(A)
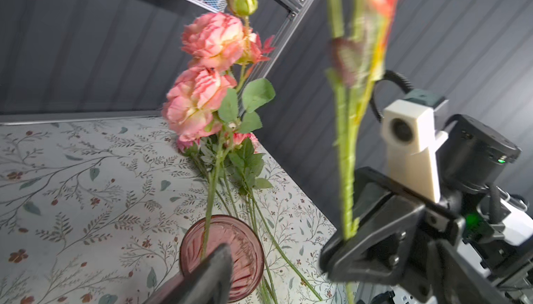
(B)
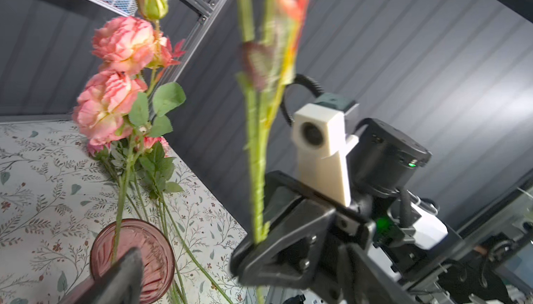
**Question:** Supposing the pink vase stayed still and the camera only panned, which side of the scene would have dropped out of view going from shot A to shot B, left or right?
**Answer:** left

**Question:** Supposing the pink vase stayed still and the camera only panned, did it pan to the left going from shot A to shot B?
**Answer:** no

